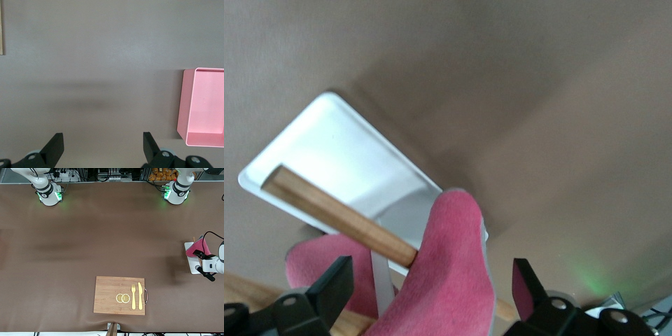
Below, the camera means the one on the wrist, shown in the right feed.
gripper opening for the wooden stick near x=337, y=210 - 14 mm
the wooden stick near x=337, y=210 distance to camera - 144 mm
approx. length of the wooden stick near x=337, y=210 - 102 mm
